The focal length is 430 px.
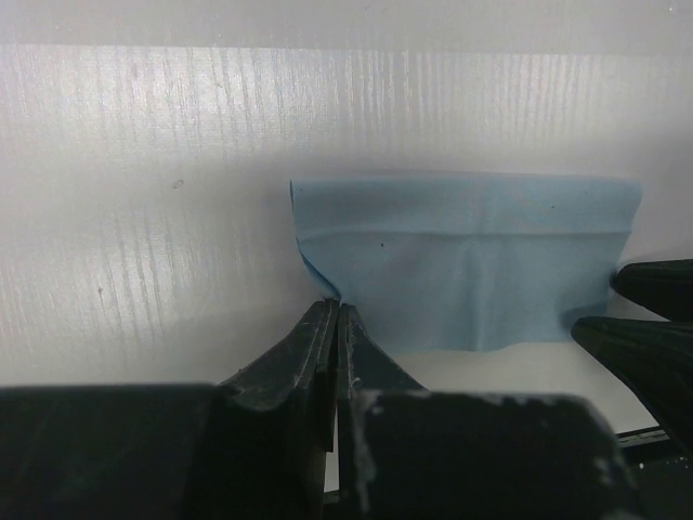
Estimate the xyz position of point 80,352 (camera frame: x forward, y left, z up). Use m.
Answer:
(0.141, 0.089, -0.031)

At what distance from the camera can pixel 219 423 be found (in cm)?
3.7

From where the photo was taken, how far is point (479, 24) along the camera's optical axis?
14.1cm

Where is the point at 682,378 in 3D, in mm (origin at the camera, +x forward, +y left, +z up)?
(136, -113, -39)

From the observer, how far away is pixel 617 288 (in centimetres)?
17.8

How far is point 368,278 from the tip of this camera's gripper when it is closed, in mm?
18

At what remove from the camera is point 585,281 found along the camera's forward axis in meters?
0.176

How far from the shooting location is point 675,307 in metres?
0.161

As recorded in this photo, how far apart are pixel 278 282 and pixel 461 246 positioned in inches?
2.75

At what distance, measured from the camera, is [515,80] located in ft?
0.489

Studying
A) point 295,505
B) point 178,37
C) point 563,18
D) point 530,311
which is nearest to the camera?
point 295,505

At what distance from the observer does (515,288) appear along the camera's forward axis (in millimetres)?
170

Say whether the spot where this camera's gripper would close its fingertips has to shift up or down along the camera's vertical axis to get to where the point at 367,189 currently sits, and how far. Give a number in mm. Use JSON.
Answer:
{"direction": "up", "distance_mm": 41}

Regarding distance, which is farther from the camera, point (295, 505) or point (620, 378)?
point (620, 378)

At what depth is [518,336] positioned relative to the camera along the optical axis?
177 mm

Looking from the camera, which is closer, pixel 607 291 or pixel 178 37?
pixel 178 37

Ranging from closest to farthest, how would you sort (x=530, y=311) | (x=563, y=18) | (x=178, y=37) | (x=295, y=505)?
(x=295, y=505)
(x=178, y=37)
(x=563, y=18)
(x=530, y=311)

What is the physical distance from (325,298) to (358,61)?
0.082m

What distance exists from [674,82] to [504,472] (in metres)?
0.196

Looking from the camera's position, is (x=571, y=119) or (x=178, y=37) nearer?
(x=178, y=37)

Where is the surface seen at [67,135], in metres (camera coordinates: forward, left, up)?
(0.124, 0.082, 0.037)

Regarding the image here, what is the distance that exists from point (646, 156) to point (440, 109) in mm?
92

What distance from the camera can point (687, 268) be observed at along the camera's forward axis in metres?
0.154

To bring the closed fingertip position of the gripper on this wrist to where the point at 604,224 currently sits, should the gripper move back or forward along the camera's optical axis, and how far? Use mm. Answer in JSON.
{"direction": "forward", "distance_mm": 20}

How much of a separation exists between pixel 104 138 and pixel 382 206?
0.091 meters

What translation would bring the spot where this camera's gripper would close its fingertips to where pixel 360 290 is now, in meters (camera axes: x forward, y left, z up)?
(0.008, -0.010, 0.005)

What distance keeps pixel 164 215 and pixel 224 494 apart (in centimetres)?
11.3
